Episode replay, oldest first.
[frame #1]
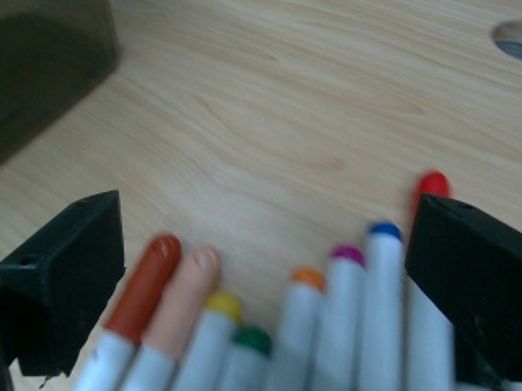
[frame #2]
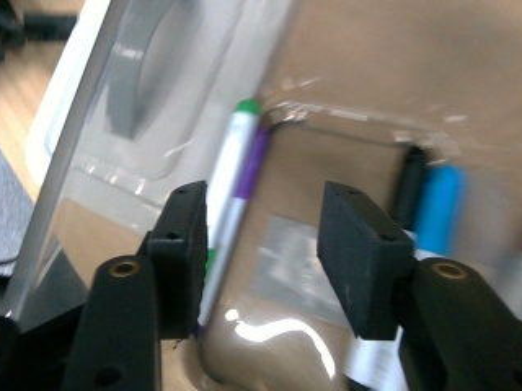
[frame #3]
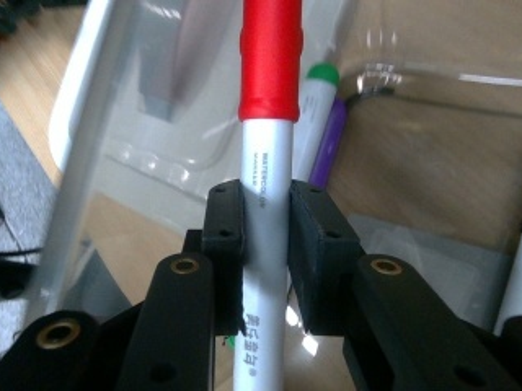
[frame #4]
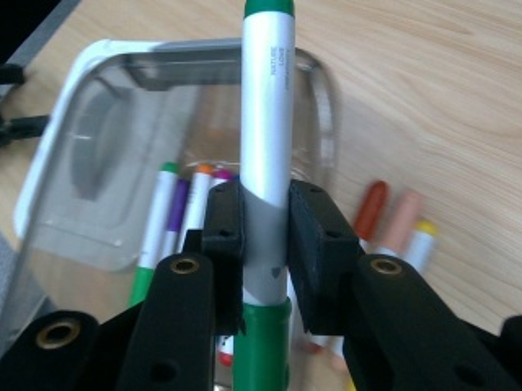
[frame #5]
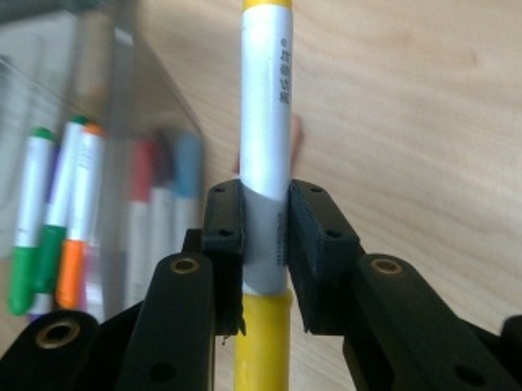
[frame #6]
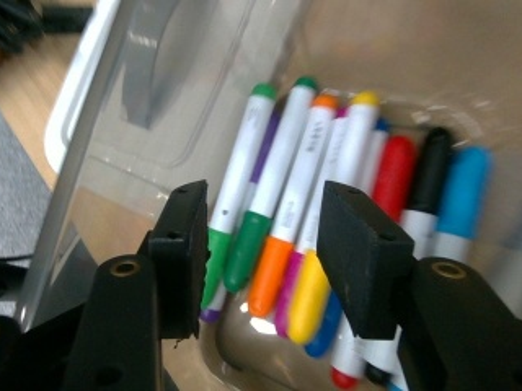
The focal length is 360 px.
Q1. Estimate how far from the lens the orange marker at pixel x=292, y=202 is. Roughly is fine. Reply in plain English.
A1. In this image, the depth of the orange marker at pixel x=292, y=202 is roughly 0.21 metres.

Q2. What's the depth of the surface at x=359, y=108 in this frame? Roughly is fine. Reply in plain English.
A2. The z-distance from the camera to the surface at x=359, y=108 is 0.19 metres.

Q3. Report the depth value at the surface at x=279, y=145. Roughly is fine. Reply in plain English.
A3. The camera's distance to the surface at x=279, y=145 comes out to 0.21 metres.

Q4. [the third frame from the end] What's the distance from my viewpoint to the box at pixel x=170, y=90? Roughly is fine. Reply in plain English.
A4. The camera depth at the box at pixel x=170, y=90 is 0.23 metres.

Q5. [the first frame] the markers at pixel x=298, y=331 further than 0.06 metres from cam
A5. Yes.

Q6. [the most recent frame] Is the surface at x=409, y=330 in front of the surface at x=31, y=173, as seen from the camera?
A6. Yes.

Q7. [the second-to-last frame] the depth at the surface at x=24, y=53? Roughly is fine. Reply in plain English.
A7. The camera's distance to the surface at x=24, y=53 comes out to 0.31 metres.

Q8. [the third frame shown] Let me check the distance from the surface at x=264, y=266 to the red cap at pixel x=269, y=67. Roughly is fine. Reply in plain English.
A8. Measured point to point, the surface at x=264, y=266 and the red cap at pixel x=269, y=67 are 0.05 metres apart.

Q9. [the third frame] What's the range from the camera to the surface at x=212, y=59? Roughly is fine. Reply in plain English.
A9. The range from the camera to the surface at x=212, y=59 is 0.20 metres.

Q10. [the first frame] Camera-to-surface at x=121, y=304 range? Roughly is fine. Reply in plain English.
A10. The range from the camera to the surface at x=121, y=304 is 0.14 metres.

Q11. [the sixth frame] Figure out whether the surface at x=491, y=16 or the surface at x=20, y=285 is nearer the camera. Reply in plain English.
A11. Measured from the camera, the closer of the surface at x=20, y=285 and the surface at x=491, y=16 is the surface at x=491, y=16.

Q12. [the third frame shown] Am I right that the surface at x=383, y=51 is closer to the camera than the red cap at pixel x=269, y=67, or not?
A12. No.

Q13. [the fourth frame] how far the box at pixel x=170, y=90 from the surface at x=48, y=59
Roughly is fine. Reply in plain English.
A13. The distance separating the box at pixel x=170, y=90 and the surface at x=48, y=59 is roughly 0.29 metres.

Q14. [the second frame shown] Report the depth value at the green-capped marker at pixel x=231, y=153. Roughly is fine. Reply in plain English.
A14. The image puts the green-capped marker at pixel x=231, y=153 at a depth of 0.20 metres.

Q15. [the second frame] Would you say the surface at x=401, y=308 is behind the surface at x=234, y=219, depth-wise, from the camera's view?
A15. No.

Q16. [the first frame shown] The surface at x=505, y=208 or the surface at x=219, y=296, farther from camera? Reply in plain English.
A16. Given the surface at x=505, y=208 and the surface at x=219, y=296, the farther one from the lens is the surface at x=505, y=208.

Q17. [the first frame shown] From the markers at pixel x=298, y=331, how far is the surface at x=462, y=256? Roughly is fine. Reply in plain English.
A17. Between the markers at pixel x=298, y=331 and the surface at x=462, y=256, the distance is 0.07 metres.

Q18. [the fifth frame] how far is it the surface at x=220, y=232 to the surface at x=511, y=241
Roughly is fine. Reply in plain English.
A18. In the real scene, the surface at x=220, y=232 and the surface at x=511, y=241 are separated by 0.19 metres, point to point.

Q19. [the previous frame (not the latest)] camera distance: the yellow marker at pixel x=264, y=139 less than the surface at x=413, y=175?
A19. Yes.

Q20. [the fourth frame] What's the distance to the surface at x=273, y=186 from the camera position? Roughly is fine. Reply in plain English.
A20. The range from the camera to the surface at x=273, y=186 is 0.10 metres.

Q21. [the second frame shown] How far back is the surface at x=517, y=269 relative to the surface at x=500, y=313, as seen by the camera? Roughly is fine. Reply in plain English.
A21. The depth gap between the surface at x=500, y=313 and the farther surface at x=517, y=269 is 0.12 metres.

